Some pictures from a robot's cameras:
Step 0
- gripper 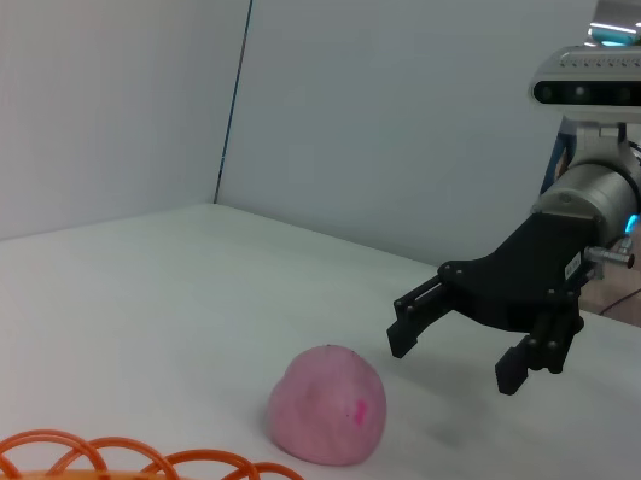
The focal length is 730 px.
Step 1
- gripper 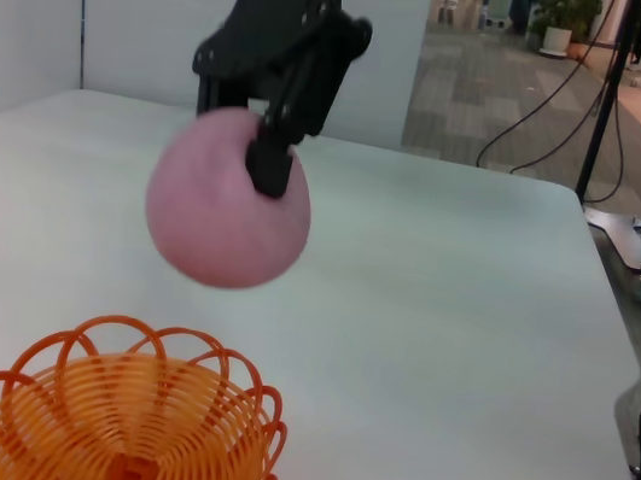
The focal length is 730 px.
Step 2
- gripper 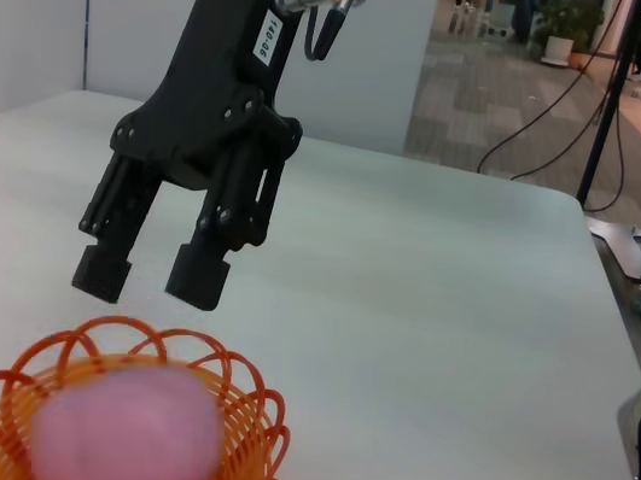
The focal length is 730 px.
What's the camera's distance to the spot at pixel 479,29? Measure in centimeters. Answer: Around 446.9 centimetres
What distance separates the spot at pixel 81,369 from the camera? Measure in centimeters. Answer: Around 30.2 centimetres
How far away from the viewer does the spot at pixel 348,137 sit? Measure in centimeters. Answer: Around 85.9 centimetres
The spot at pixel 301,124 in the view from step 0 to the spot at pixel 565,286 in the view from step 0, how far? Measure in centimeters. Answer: Around 55.8 centimetres
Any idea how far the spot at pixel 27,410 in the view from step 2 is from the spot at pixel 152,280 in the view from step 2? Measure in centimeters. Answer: Around 18.8 centimetres
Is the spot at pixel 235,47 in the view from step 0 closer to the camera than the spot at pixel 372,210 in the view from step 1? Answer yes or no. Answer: No
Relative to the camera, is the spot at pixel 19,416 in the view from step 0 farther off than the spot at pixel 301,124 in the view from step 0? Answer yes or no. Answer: No
